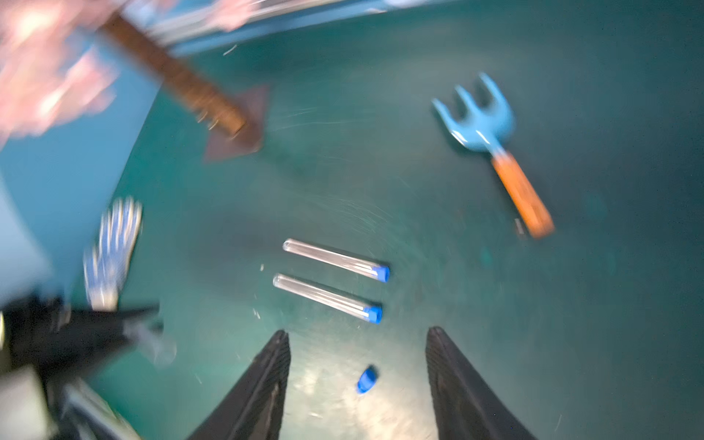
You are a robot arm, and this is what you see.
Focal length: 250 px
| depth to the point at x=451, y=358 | 7.7 cm |
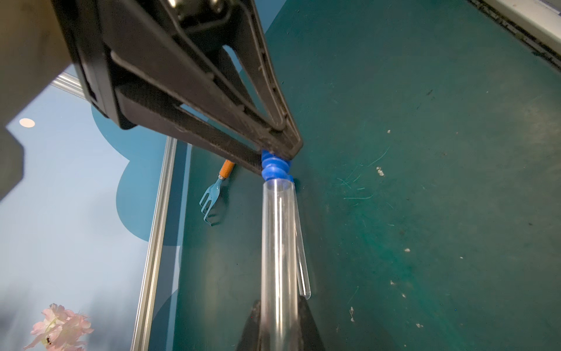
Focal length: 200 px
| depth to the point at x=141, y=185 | 58.5 cm |
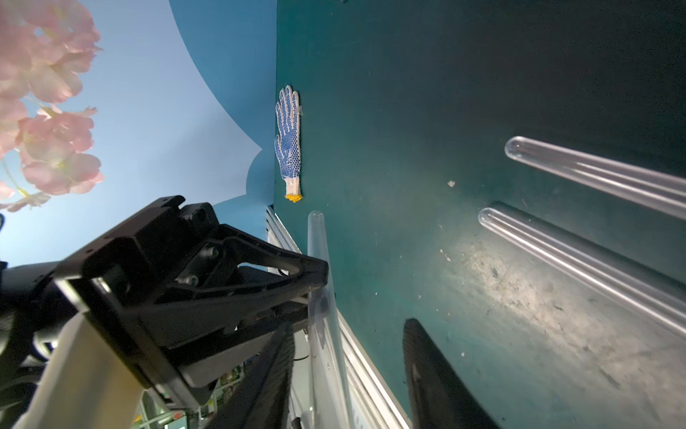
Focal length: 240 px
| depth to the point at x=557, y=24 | 13.7 cm |
